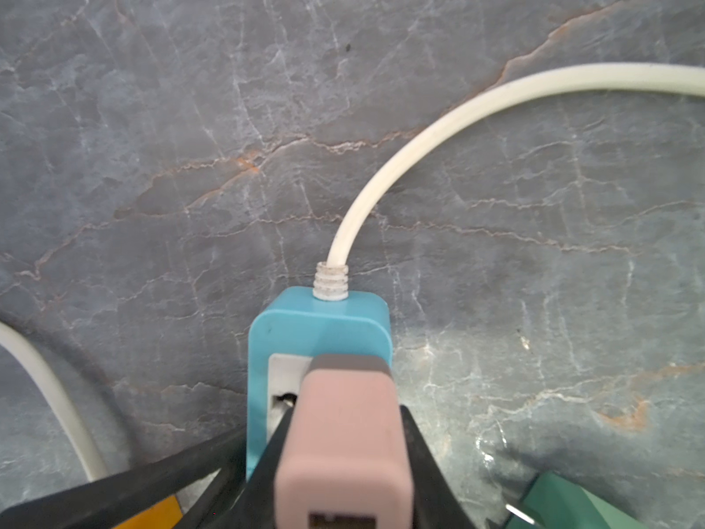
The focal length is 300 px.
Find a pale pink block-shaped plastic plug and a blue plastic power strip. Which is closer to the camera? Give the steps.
Pale pink block-shaped plastic plug: pixel (343, 469), depth ≈ 5.3 cm
Blue plastic power strip: pixel (305, 325), depth ≈ 9.7 cm
Depths: 5.3 < 9.7
Closer to the camera: pale pink block-shaped plastic plug
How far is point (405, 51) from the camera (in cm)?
11.4
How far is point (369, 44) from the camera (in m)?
0.115
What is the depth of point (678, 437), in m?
0.116
